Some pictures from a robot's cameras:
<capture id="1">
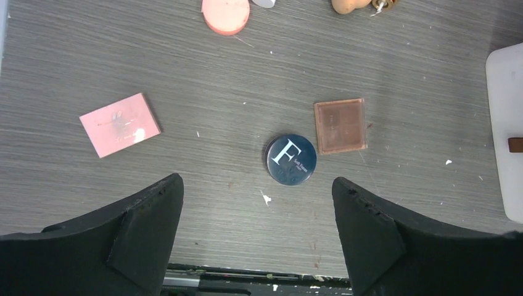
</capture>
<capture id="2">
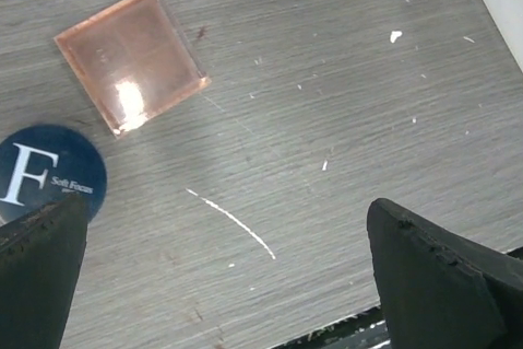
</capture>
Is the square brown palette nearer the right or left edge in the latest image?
left
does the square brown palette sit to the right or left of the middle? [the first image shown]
right
